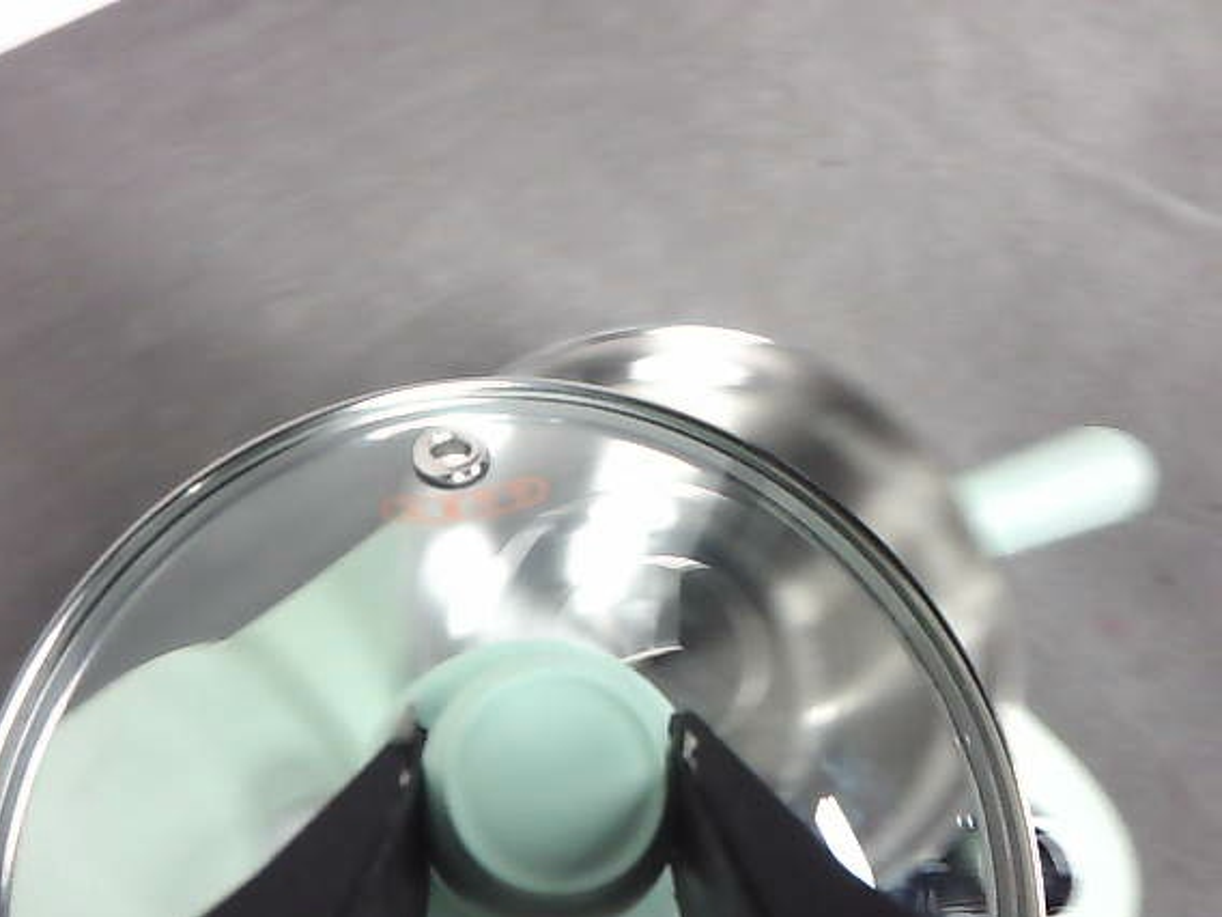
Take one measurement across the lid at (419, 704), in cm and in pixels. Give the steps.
Actual size ≈ 15.2 cm
Endpoints: (0, 715), (979, 690)
Size in pixels = √((979 - 0)² + (715 - 690)²) = 979 px
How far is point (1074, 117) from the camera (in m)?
0.537
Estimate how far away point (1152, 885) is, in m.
0.376
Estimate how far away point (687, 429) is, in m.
0.180
